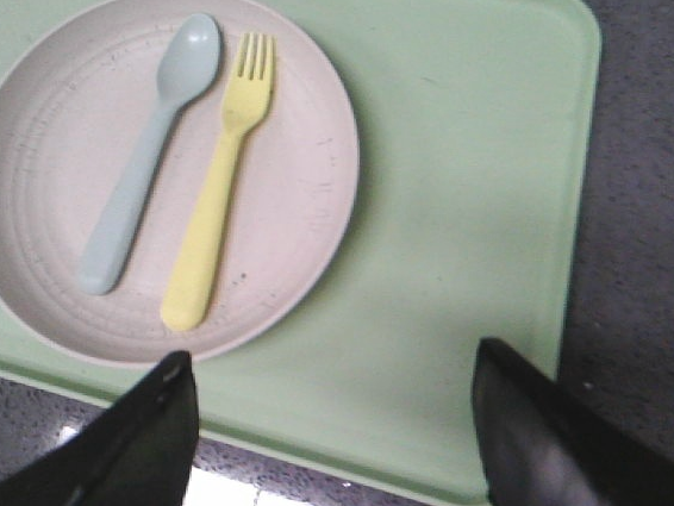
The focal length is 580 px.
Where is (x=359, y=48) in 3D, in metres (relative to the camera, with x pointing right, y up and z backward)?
(0.012, 0.114, -0.322)

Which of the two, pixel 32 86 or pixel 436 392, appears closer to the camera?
pixel 436 392

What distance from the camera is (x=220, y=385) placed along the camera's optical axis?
28.3 centimetres

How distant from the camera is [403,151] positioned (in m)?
0.305

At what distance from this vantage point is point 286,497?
272 mm

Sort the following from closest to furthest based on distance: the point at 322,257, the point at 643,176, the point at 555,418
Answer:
the point at 555,418, the point at 322,257, the point at 643,176

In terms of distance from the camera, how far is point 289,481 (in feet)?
0.896

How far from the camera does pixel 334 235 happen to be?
272mm

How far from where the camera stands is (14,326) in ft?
0.978

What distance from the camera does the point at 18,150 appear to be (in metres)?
0.305

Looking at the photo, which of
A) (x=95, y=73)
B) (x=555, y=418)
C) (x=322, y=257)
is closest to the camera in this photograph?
(x=555, y=418)

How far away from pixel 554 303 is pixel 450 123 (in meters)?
0.105

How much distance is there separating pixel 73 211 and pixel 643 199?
11.37 inches

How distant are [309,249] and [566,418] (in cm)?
20.7

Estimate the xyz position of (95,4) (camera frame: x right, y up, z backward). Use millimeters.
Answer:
(-129, 134, -311)

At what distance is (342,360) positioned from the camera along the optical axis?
0.282 meters

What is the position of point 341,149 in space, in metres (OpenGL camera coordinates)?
(0.002, 0.052, -0.291)

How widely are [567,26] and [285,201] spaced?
17.7cm

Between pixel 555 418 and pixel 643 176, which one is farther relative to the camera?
pixel 643 176

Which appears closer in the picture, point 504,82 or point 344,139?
point 344,139

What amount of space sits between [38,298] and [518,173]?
244mm

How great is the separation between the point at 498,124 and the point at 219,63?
6.02 inches

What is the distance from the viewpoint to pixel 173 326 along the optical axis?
0.278 m
